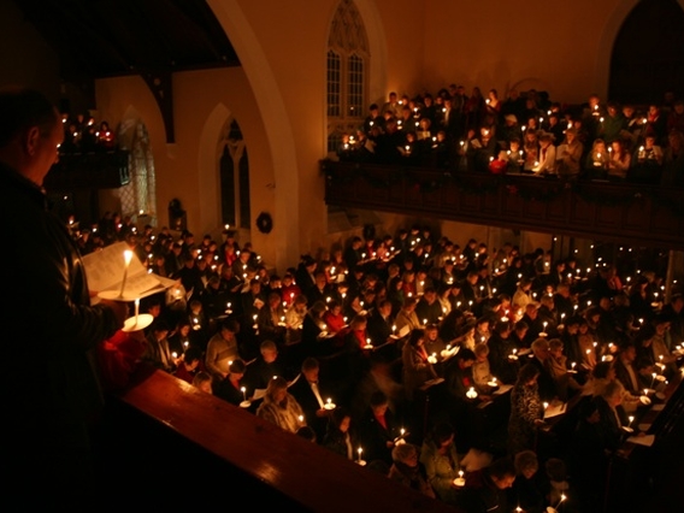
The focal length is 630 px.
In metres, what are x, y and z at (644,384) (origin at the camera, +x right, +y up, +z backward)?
(4.30, -1.82, -8.90)

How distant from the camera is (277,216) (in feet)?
53.4

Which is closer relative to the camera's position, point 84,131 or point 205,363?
point 205,363

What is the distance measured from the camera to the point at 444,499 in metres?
6.57

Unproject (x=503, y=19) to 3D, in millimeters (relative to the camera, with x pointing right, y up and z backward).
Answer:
(4684, 6843, -18165)

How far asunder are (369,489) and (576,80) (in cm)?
1764

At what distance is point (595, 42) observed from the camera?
54.8 ft

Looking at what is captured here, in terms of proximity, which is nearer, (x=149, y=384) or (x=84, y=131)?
(x=149, y=384)

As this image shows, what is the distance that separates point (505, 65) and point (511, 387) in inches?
484

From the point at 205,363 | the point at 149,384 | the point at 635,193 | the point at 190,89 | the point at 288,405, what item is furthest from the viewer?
the point at 190,89

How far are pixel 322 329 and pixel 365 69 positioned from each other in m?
10.2

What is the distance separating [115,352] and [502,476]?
183 inches

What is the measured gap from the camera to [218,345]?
9091mm

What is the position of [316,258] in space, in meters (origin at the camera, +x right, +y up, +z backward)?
(-0.66, -0.05, -16.20)

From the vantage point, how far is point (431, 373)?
29.7 ft

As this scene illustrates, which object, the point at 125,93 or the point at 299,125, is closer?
the point at 299,125

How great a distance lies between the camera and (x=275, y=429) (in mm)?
2050

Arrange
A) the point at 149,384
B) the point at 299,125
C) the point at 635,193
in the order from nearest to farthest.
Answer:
the point at 149,384
the point at 635,193
the point at 299,125

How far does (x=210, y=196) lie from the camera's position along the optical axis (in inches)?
785

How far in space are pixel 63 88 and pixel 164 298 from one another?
49.2ft

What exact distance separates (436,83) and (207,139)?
7350mm

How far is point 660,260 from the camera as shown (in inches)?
617

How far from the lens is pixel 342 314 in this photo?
11.1 metres
